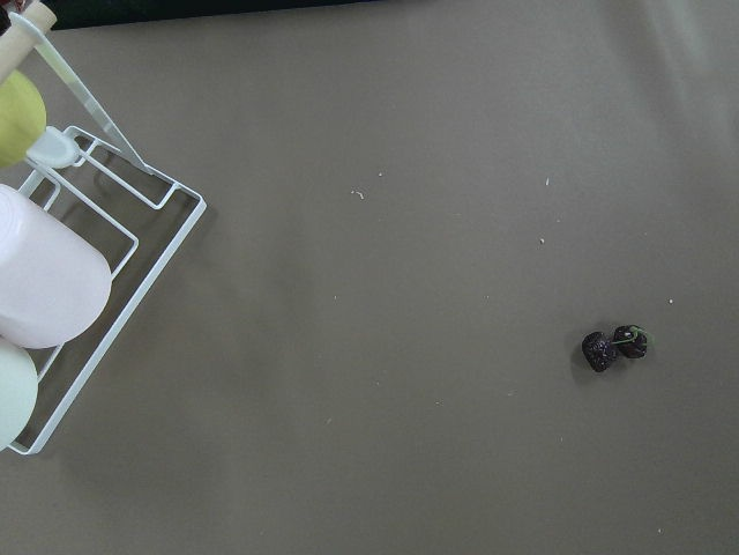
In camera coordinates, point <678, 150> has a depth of 0.488 m.
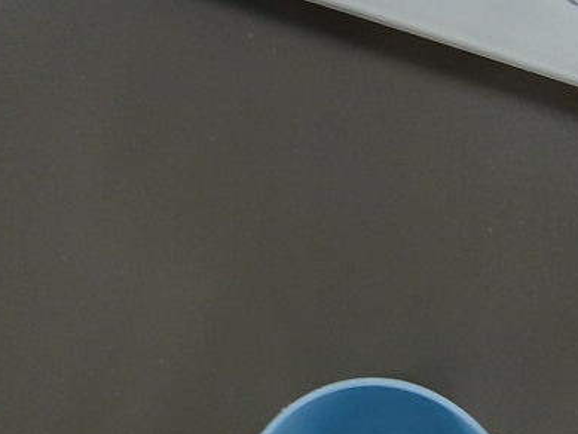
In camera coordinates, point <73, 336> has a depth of 0.292 m.
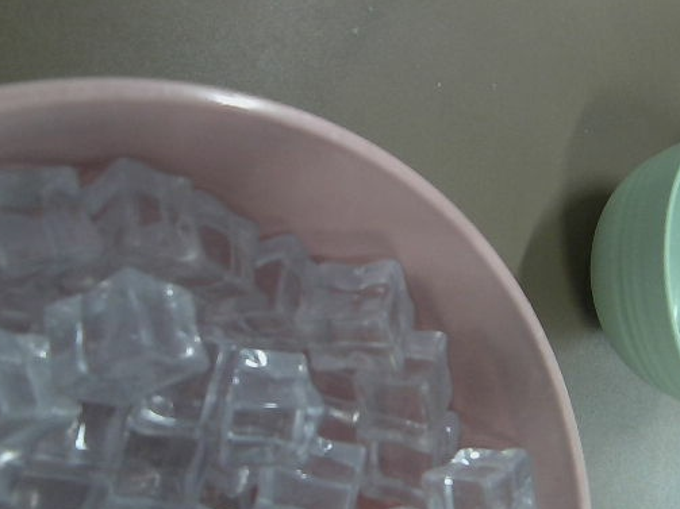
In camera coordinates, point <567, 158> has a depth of 0.315 m.
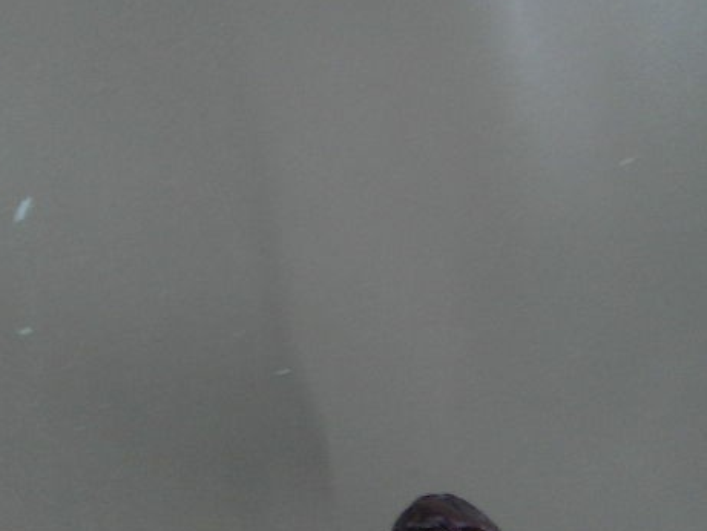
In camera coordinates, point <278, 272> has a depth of 0.208 m.
